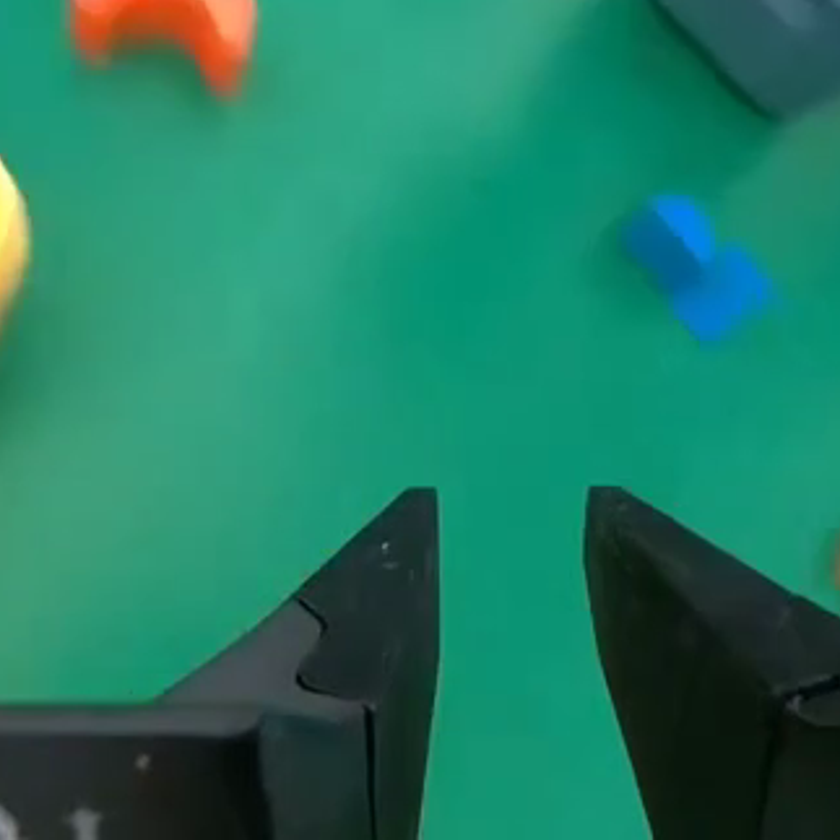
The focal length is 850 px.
Hey, how wide's the small blue block seen at <664, 237>? Reply in plain English.
About 3.8 centimeters, judging by the image.

Range to the small blue block seen at <664, 237>? Reply in plain English.
Approximately 37.0 centimeters.

